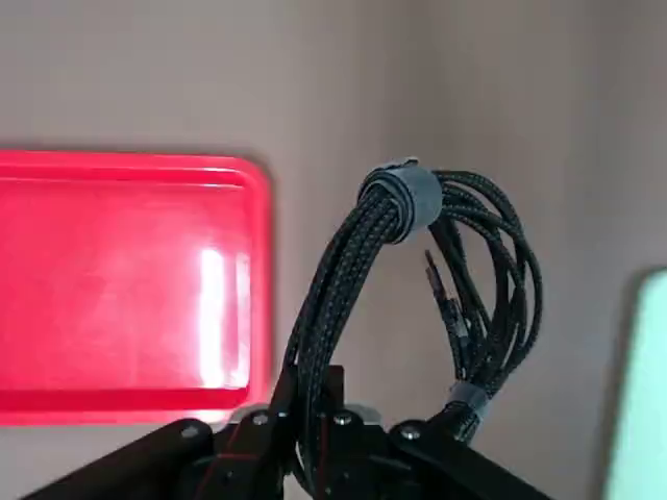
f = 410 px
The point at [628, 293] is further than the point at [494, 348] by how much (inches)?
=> 10.1 inches.
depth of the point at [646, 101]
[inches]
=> 16.8 inches.
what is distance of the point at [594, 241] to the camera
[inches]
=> 17.2 inches.
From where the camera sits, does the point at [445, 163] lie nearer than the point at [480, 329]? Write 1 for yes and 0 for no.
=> 0
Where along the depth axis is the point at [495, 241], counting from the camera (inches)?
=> 7.0 inches.
